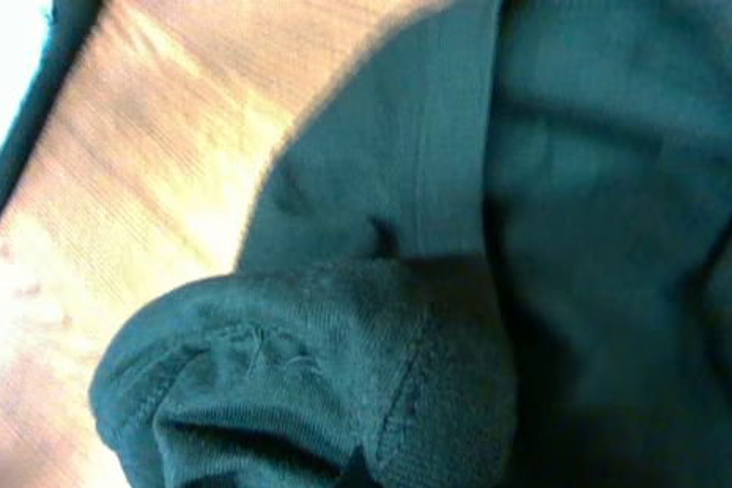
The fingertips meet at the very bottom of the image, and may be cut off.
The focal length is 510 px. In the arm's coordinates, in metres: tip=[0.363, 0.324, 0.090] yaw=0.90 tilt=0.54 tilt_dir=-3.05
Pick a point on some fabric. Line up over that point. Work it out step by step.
Fabric: pixel (559, 301)
Going straight down, the gripper lands at: (499, 368)
Offset right in the picture ~ 0.021 m
Offset up in the picture ~ 0.025 m
Picture right, in the arm's axes = (cos(yaw), sin(yaw)) = (cos(0.90), sin(0.90)) = (0.622, 0.783)
Picture up, in the arm's axes = (-sin(yaw), cos(yaw)) = (-0.783, 0.622)
Move = offset right * picture right + offset up * picture up = 0.021 * (0.622, 0.783) + 0.025 * (-0.783, 0.622) = (-0.007, 0.032) m
Target = tip + move = (0.363, 0.324) + (-0.007, 0.032) = (0.356, 0.356) m
Length of the move = sqrt((-0.007)**2 + 0.032**2) = 0.033 m
Lined up already (within 0.02 m)? 0.033 >= 0.02, so no
